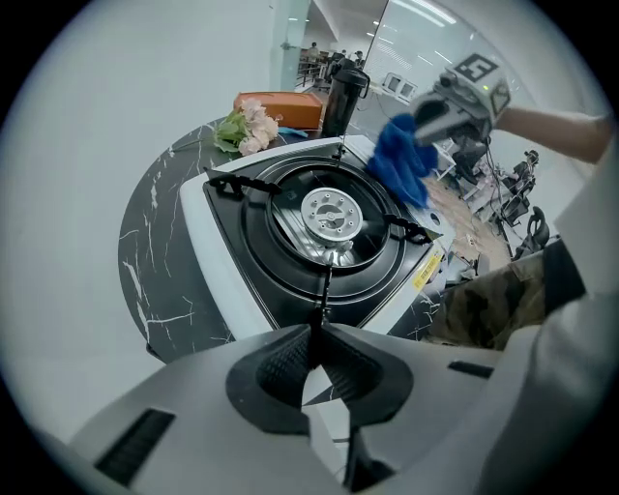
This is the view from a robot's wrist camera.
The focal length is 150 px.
[request] What distance is the pan support near (328, 290) from the camera at? Use a full sentence.
[reply] From where the picture was taken, the pan support near (328, 290) is about 12.1 cm away.
[request] Which is closer to where the photo was taken from, the stove near (253, 253) or the burner near (328, 214)? Use a full sentence.
[reply] Of the stove near (253, 253) and the burner near (328, 214), the one in front from the camera's view is the stove.
[request] Find the depth of the spot at (298, 282). Use a full sentence.
[reply] Along the camera's viewing axis, the spot at (298, 282) is 11.8 cm out.
